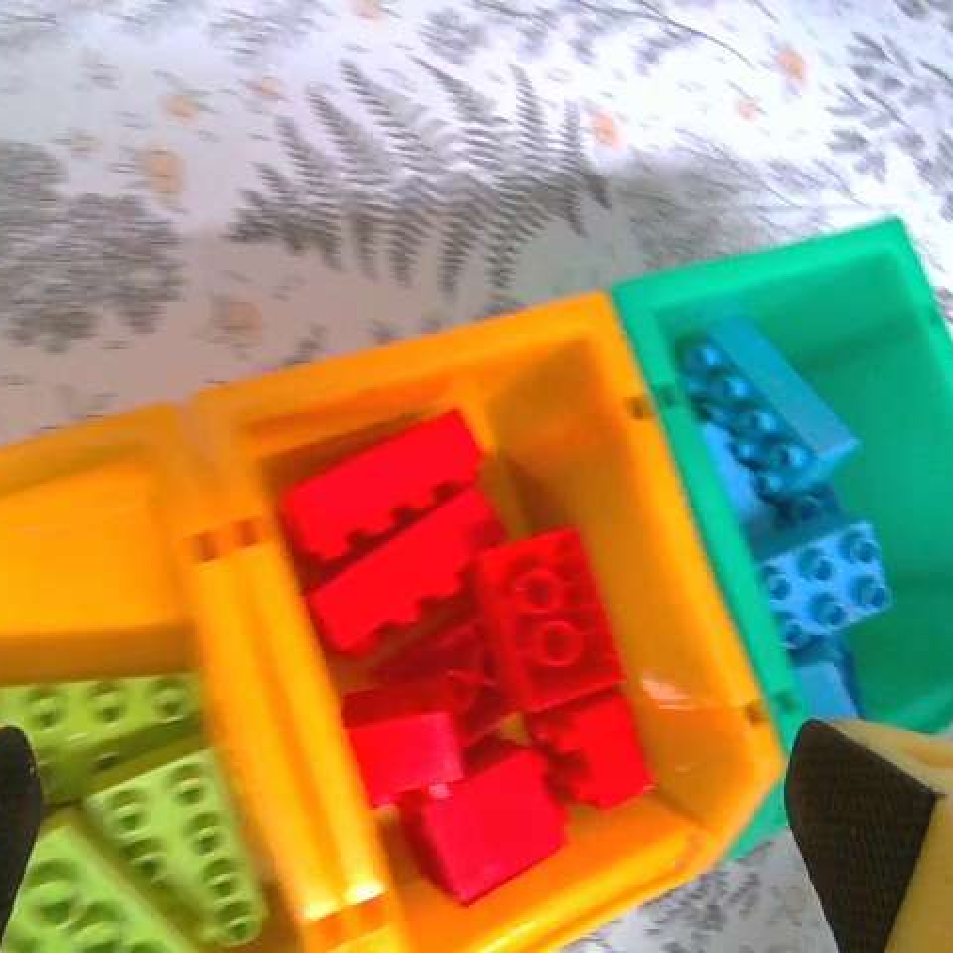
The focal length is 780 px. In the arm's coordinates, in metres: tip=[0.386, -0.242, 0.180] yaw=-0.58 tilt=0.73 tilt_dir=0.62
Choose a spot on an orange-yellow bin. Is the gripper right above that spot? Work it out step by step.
Orange-yellow bin: at (104, 546)
Going straight down, the gripper lands at: (292, 712)
Offset right in the picture ≈ -0.046 m
Offset up in the picture ≈ 0.045 m
Picture right, in the arm's axes = (cos(yaw), sin(yaw)) = (cos(-0.58), sin(-0.58)) = (0.836, -0.548)
Picture up, in the arm's axes = (-sin(yaw), cos(yaw)) = (0.548, 0.836)
Move = offset right × picture right + offset up × picture up = -0.046 × (0.836, -0.548) + 0.045 × (0.548, 0.836) = (-0.014, 0.063) m
Goal = tip + move = (0.386, -0.242) + (-0.014, 0.063) = (0.372, -0.179) m
Distance to move = √((-0.014)² + 0.063²) = 0.065 m
Lined up (within 0.02 m)? 0.065 ≥ 0.02, so no
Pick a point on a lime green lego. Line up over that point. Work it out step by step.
Lime green lego: at (82, 725)
Going straight down, the gripper lands at: (292, 712)
Offset right in the picture ≈ -0.047 m
Offset up in the picture ≈ -0.006 m
Picture right, in the arm's axes = (cos(yaw), sin(yaw)) = (cos(-0.58), sin(-0.58)) = (0.836, -0.548)
Picture up, in the arm's axes = (-sin(yaw), cos(yaw)) = (0.548, 0.836)
Move = offset right × picture right + offset up × picture up = -0.047 × (0.836, -0.548) + (-0.006) × (0.548, 0.836) = (-0.043, 0.021) m
Goal = tip + move = (0.386, -0.242) + (-0.043, 0.021) = (0.343, -0.221) m
Distance to move = √((-0.043)² + 0.021²) = 0.048 m
Lined up before moving (within 0.02 m)? 0.048 ≥ 0.02, so no
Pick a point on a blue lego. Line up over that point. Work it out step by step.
Blue lego: at (789, 437)
Going straight down, the gripper lands at: (292, 712)
Offset right in the picture ≈ 0.174 m
Offset up in the picture ≈ 0.082 m
Picture right, in the arm's axes = (cos(yaw), sin(yaw)) = (cos(-0.58), sin(-0.58)) = (0.836, -0.548)
Picture up, in the arm's axes = (-sin(yaw), cos(yaw)) = (0.548, 0.836)
Move = offset right × picture right + offset up × picture up = 0.174 × (0.836, -0.548) + 0.082 × (0.548, 0.836) = (0.190, -0.027) m
Goal = tip + move = (0.386, -0.242) + (0.190, -0.027) = (0.576, -0.269) m
Distance to move = √(0.190² + (-0.027)²) = 0.192 m
Lined up before moving (within 0.02 m)? 0.192 ≥ 0.02, so no
